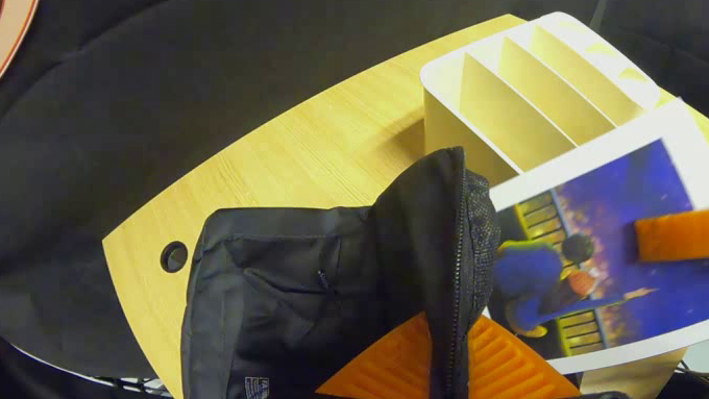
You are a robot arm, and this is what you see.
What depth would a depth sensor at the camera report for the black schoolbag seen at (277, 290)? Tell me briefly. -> 33.8 centimetres.
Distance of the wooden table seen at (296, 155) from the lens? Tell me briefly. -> 54.1 centimetres, roughly.
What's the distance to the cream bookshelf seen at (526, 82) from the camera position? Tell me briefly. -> Somewhere near 39.1 centimetres.
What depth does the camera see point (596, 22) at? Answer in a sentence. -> I'd estimate 75.9 centimetres.
